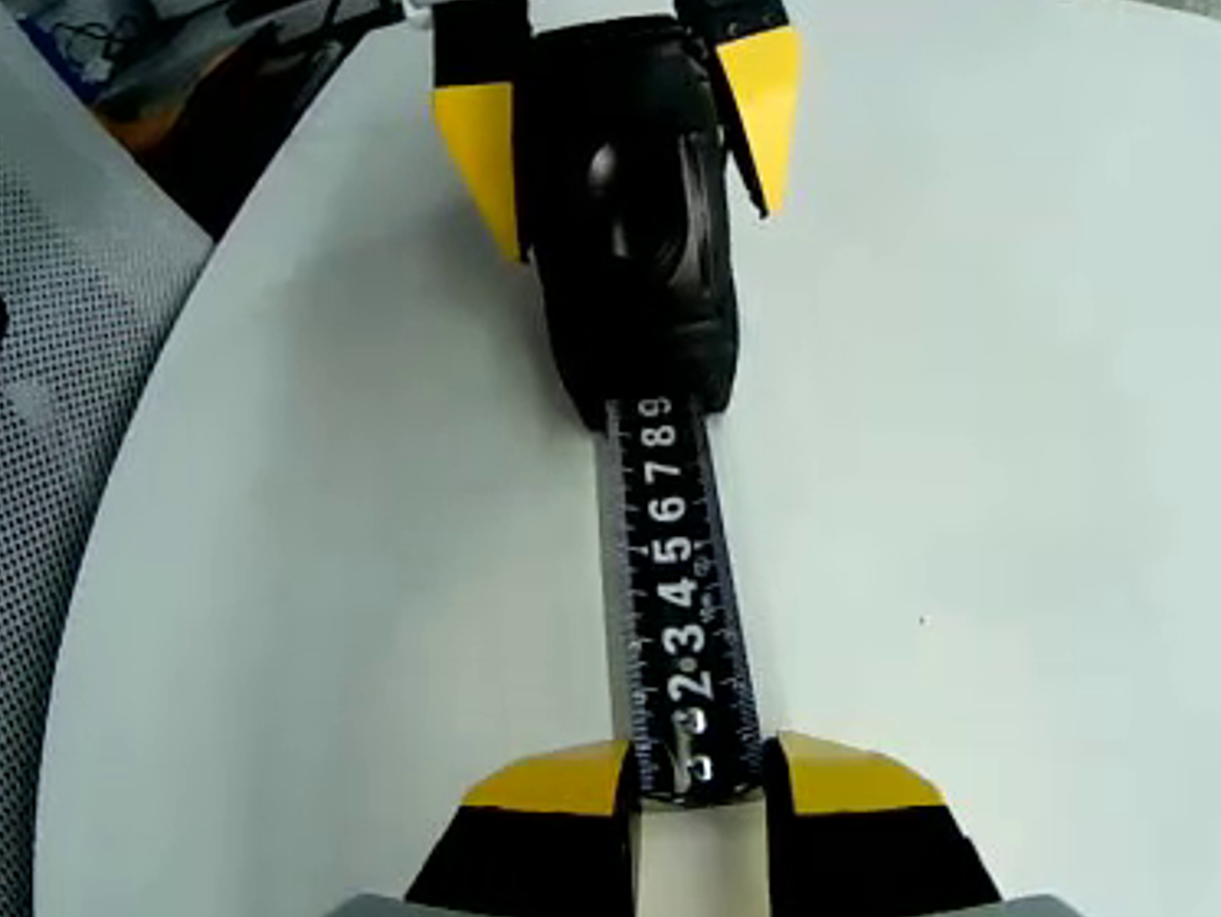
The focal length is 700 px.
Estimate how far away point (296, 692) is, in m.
0.13
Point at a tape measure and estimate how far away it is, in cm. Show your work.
Position in the image: (675, 597)
Edges: (621, 610), (734, 590)
Apparent size = √((734 − 621)² + (610 − 590)²) = 115 px
Real size ≈ 2.3 cm
Depth = focal length × real size ÷ apparent size = 700 × 2.3 ÷ 115 = 14.0 cm
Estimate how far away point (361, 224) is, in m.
0.25
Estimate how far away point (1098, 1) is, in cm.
43.8
